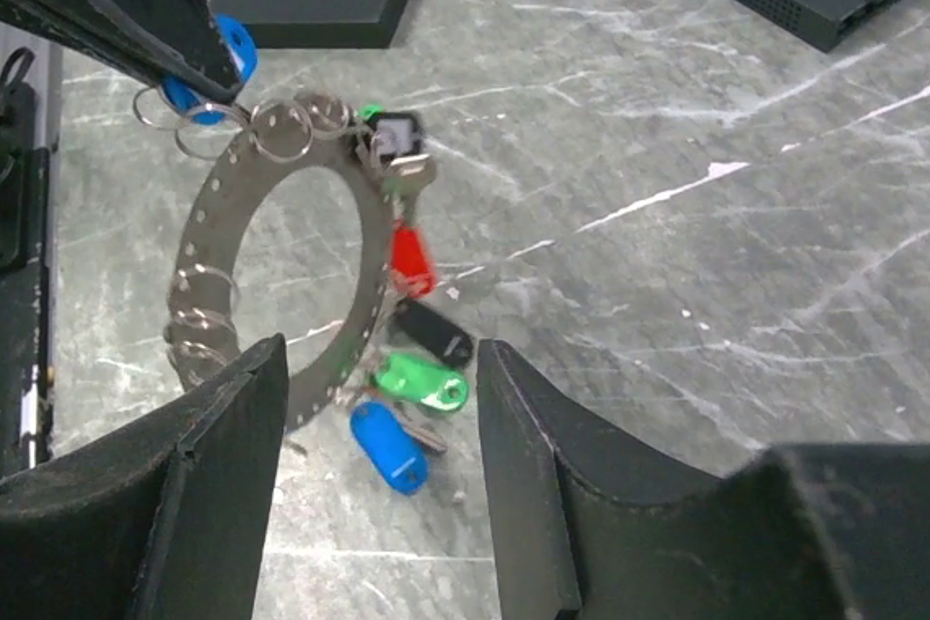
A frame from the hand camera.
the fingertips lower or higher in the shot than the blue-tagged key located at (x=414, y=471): higher
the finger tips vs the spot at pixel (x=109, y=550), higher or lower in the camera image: higher
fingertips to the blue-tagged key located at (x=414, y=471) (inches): 7.6
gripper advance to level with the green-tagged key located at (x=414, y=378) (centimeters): 10.2
